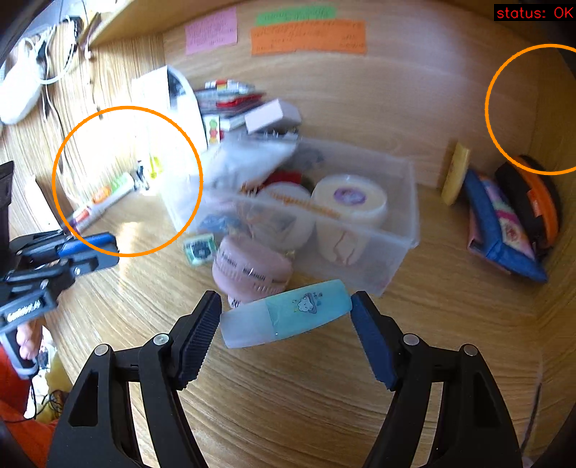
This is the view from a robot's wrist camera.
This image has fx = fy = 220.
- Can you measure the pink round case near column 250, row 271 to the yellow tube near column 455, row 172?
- It's about 325 mm.
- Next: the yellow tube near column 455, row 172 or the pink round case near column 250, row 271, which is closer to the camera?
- The pink round case is in front.
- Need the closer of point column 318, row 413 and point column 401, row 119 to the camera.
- That would be point column 318, row 413.
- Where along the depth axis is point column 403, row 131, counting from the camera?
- 302 mm or so.
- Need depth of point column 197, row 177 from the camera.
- It's roughly 258 mm from the lens.
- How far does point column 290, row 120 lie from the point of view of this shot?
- I'd say 339 mm.
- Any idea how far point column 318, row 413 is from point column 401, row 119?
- Roughly 399 mm.
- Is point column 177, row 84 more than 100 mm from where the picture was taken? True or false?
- True.
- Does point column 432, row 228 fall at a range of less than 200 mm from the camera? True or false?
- False.
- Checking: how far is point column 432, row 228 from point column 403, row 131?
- Roughly 173 mm.
